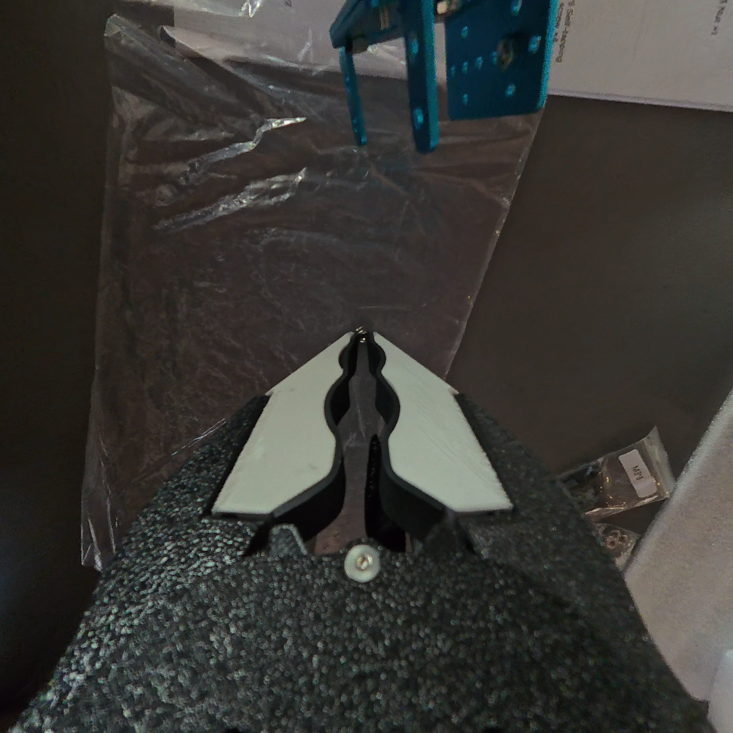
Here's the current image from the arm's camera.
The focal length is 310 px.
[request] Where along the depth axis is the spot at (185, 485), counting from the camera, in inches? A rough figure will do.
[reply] Somewhere near 3 in.
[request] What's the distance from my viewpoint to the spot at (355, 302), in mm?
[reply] Approximately 152 mm.
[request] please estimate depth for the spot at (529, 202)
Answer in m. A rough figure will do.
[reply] It's roughly 0.14 m from the lens.
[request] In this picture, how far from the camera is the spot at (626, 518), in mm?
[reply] Looks like 181 mm.
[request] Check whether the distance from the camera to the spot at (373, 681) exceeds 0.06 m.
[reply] nope
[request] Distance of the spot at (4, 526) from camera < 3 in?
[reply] nope
